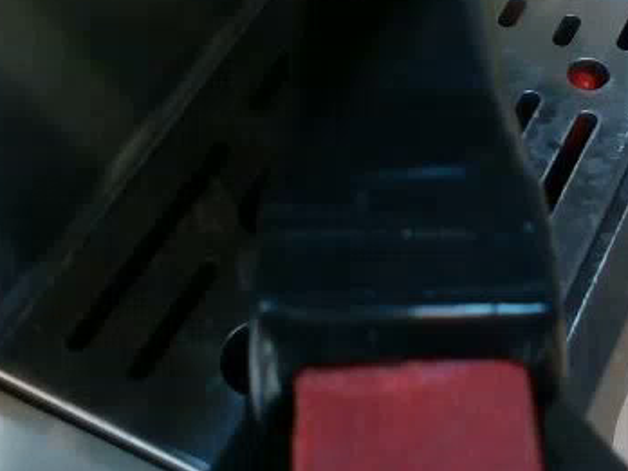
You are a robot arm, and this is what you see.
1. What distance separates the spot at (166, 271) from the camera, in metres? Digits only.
0.254
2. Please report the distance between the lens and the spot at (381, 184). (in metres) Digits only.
0.099
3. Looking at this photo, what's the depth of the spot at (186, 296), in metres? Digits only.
0.251
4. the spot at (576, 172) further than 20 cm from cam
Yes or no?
yes
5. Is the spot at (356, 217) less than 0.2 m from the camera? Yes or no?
yes
